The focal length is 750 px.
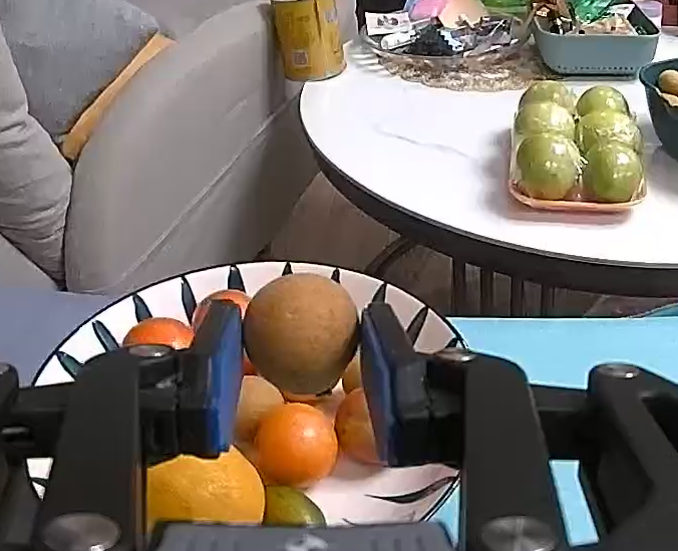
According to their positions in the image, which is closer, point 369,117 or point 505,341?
point 505,341

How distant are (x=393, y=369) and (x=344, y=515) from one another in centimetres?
17.7

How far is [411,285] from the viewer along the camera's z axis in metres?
1.28

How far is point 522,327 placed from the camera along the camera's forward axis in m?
0.36

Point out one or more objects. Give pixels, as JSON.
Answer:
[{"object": "patterned plate", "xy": [132, 312]}]

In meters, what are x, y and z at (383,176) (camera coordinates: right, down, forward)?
(0.044, -0.097, 0.728)

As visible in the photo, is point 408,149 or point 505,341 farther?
point 408,149

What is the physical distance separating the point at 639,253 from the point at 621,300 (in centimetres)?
4.9

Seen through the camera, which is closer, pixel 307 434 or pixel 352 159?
pixel 307 434

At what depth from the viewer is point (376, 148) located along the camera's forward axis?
77.2 centimetres

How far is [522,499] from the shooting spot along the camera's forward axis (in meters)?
0.07

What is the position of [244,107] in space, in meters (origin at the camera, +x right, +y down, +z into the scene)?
(-0.119, -0.209, 0.913)

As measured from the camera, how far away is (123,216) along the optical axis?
2.347ft

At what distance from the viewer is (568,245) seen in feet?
1.97

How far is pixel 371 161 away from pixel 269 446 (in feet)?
1.70

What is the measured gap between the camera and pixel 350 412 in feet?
0.93

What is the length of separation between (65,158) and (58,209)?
0.11 m

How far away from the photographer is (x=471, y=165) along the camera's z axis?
728 mm
